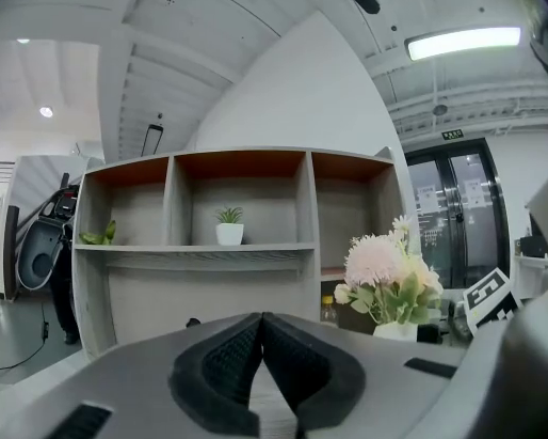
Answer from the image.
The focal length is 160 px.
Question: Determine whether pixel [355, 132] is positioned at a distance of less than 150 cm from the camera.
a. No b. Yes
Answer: b.

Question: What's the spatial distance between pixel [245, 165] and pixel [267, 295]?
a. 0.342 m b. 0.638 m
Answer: a.

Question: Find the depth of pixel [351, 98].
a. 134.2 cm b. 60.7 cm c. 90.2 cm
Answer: b.

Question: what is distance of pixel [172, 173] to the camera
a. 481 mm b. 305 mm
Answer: b.

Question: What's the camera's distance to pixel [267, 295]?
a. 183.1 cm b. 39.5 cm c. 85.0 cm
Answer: b.

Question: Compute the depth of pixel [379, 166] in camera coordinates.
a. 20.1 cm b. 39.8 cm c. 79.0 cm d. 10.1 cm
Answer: b.

